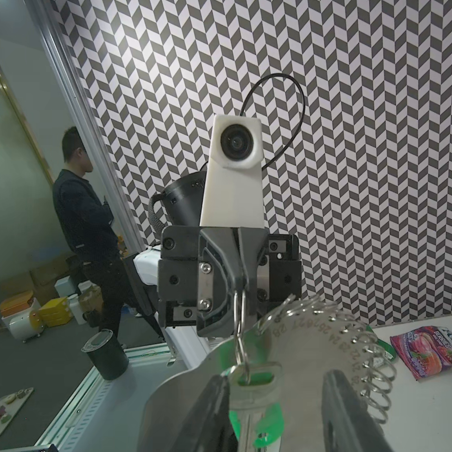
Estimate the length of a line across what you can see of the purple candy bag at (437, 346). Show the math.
True size ~ 12.1 cm
Opposite edges: (433, 325), (442, 372)
Apparent size = sqrt((442 - 433)**2 + (372 - 325)**2) = 48 px
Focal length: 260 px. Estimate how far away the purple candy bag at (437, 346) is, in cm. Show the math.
Distance = focal length * true size / apparent size = 260 * 12.1 / 48 = 65.5 cm
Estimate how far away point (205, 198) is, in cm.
18.7
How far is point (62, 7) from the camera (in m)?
0.51
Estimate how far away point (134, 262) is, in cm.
49.7
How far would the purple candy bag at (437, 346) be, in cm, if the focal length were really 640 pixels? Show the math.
Distance = focal length * true size / apparent size = 640 * 12.1 / 48 = 161.3 cm
